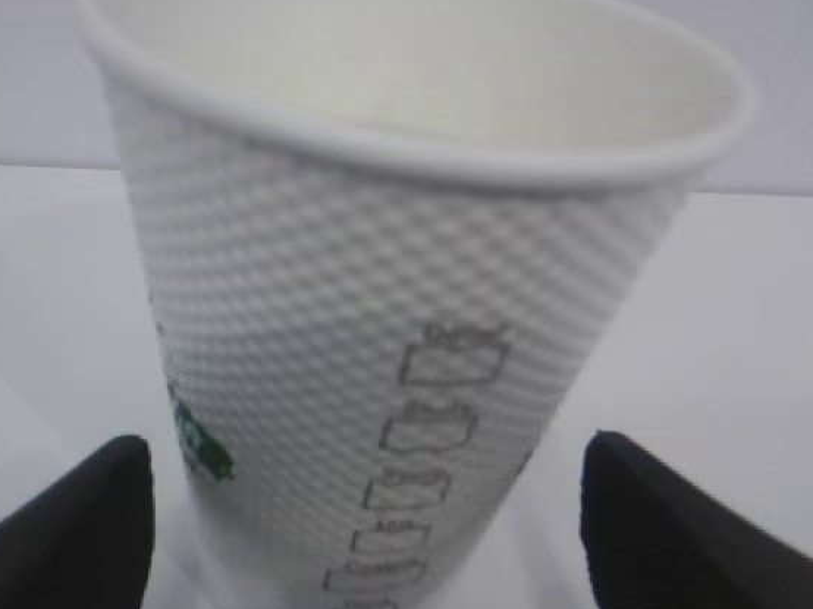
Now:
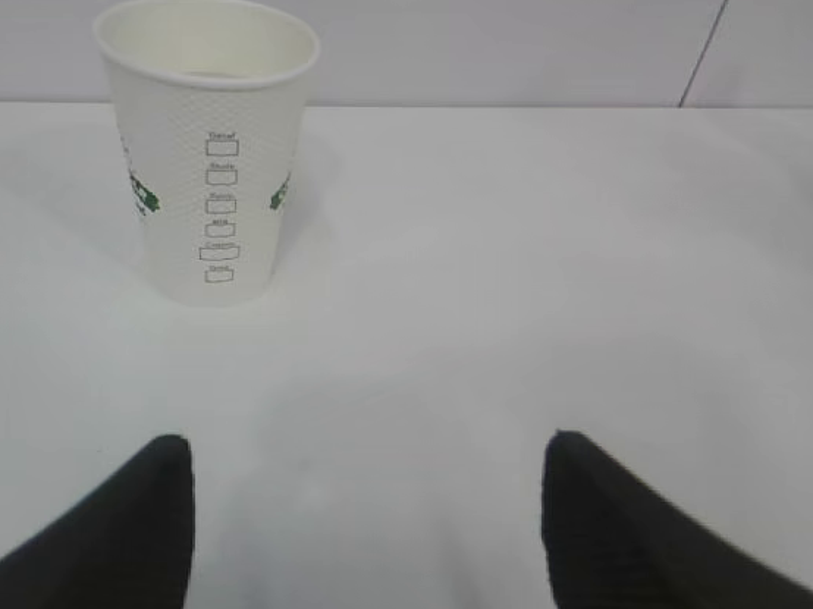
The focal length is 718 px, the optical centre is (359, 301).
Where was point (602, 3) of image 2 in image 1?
out of view
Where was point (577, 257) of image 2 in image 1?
out of view
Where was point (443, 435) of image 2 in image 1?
out of view
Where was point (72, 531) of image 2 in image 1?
on the gripper
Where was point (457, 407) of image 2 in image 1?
out of view
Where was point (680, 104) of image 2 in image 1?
out of view
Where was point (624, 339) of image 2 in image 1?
out of view
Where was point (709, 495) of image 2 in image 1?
out of view
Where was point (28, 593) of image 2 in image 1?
on the gripper
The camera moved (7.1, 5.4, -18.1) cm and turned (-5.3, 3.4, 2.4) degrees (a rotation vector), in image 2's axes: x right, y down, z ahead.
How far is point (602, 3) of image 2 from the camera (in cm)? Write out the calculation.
Same point in image 1: out of view, so can't triangulate
Depth by eye ≈ 54.3 cm
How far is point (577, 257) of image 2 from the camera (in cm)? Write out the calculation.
Same point in image 1: out of view, so can't triangulate
Depth by eye ≈ 41.9 cm
